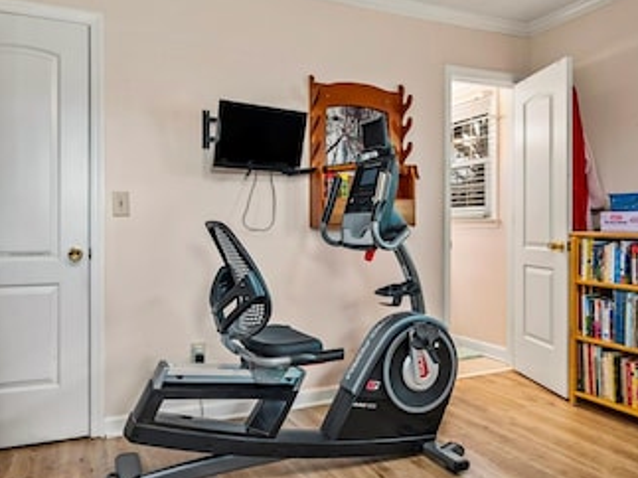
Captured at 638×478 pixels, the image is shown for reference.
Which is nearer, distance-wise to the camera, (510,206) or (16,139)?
(16,139)

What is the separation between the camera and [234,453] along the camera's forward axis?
2181mm

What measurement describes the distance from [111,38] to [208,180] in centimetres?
87

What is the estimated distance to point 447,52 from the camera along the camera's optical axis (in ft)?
12.2

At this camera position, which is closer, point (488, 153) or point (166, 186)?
point (166, 186)

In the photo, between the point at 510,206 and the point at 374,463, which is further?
the point at 510,206

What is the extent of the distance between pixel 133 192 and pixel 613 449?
105 inches

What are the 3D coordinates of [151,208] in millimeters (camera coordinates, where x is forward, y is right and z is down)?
(2790, -893, -162)

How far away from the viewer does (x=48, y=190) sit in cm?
257

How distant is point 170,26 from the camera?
2833mm

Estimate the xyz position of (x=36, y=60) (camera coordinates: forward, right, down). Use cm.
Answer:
(253, -138, -87)

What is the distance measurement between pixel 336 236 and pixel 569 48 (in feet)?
7.02

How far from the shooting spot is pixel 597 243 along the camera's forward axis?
10.7ft

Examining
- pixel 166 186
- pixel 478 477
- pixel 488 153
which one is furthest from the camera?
pixel 488 153

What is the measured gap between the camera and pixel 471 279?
15.5 ft

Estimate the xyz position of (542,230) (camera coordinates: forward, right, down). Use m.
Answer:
(3.64, 1.43, -0.06)

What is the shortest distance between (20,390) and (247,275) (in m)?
1.38

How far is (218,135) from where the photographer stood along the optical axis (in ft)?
9.23

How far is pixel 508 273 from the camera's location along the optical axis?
4047mm

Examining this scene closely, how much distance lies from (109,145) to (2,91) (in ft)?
1.76

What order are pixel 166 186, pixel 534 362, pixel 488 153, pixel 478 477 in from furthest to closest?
pixel 488 153 > pixel 534 362 > pixel 166 186 > pixel 478 477

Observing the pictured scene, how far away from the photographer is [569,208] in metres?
3.43

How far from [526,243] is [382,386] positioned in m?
1.91
